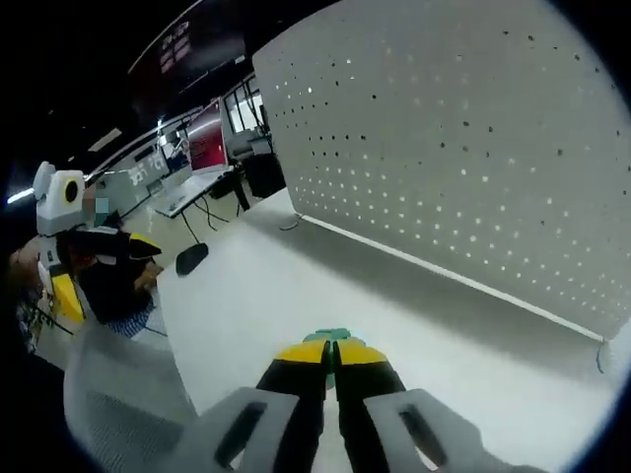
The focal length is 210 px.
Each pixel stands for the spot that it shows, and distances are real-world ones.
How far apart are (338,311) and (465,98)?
0.288 m

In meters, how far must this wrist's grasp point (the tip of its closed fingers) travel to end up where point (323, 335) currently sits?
0.113

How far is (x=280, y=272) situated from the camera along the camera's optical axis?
0.346 meters

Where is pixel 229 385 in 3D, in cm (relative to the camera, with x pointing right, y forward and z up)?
(-12.6, 19.5, -18.2)

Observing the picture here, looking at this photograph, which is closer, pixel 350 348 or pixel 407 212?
pixel 350 348

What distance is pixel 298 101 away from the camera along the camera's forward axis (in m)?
0.270

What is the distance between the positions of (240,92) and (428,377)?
6677 millimetres

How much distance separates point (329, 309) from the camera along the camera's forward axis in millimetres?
270

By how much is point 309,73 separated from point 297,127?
0.101 m

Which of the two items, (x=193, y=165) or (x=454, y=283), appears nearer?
(x=454, y=283)

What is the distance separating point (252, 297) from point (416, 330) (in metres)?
0.246

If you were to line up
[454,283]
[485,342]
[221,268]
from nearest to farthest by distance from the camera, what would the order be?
1. [485,342]
2. [454,283]
3. [221,268]

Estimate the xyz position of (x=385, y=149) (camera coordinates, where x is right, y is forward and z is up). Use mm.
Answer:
(69, 229, 112)

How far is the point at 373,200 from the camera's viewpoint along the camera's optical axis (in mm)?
295

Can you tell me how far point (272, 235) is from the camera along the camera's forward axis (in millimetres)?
445

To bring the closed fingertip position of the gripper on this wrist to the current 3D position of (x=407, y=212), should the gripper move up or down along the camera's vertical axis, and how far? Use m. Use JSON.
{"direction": "up", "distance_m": 0.095}

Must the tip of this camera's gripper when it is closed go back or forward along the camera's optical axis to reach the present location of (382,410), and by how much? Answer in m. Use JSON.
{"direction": "back", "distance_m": 0.083}

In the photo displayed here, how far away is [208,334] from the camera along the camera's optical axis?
10.35 inches

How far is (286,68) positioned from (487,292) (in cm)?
44.7

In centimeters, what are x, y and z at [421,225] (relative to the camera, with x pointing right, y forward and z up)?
(12.3, 25.9, 2.2)

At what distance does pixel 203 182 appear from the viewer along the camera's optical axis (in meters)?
0.584

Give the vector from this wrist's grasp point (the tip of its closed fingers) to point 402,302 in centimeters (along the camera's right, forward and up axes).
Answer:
(8.6, 12.8, -2.4)

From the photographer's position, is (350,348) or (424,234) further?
(424,234)

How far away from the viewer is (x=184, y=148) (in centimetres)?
337.4

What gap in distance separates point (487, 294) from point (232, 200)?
11.024 ft

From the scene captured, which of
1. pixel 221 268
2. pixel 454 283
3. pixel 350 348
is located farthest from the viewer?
pixel 221 268

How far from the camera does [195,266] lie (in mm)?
409
